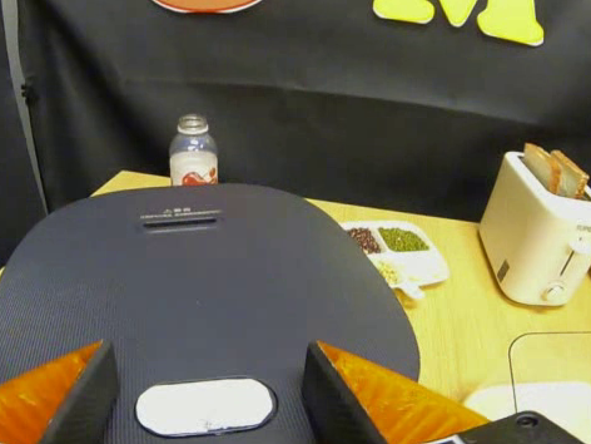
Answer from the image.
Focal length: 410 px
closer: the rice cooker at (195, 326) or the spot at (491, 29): the rice cooker at (195, 326)
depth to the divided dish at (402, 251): 56 cm
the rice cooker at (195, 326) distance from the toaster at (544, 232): 41 cm
